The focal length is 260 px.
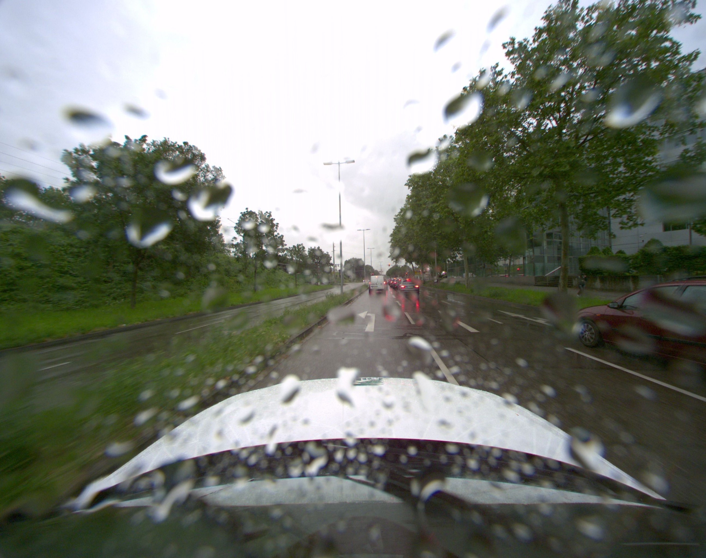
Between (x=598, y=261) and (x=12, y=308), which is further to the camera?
(x=598, y=261)

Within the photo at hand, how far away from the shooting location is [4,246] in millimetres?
16737

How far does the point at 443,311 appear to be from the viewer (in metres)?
12.1

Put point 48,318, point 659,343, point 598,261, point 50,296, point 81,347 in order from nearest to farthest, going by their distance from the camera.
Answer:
point 659,343
point 81,347
point 48,318
point 50,296
point 598,261

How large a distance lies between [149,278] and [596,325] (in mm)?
29061

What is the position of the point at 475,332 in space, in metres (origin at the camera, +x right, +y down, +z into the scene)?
(3.19, 1.48, 7.17)

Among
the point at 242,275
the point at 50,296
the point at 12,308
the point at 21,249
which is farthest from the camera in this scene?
the point at 242,275

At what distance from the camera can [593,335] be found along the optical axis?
5569 mm

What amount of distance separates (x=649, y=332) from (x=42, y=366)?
15.0 m

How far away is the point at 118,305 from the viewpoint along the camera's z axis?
1509cm

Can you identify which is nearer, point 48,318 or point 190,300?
point 48,318

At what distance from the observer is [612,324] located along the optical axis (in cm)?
511

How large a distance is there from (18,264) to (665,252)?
133ft

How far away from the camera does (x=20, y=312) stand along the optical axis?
12165 mm

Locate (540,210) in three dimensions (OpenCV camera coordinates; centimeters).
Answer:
(1182, -426, 1710)

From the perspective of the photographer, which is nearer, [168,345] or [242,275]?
[168,345]

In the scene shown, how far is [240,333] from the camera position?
17.4 ft

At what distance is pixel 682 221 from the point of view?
8.85 meters

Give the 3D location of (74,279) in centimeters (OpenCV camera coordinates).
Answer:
(-1866, 16, 1741)

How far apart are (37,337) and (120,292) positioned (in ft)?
43.0

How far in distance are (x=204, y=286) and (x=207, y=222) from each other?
47.4 feet

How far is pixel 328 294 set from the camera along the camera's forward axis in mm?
14023

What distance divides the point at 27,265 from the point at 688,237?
62.7 metres
